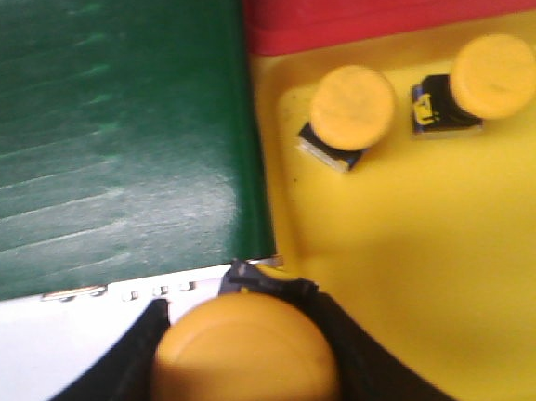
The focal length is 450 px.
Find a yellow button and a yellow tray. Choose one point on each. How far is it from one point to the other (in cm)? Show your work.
Yellow button: at (493, 72), depth: about 19.9 cm
Yellow tray: at (419, 238), depth: about 26.9 cm
Difference in the image plane: about 7.7 cm
Depth difference = 26.9 - 19.9 = 7.0 cm
Distance = sqrt(difference in the image plane^2 + depth difference^2) = sqrt(7.7^2 + 7.0^2) = 10.4 cm
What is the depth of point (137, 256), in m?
0.214
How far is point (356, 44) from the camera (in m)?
0.250
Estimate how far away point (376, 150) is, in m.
0.274
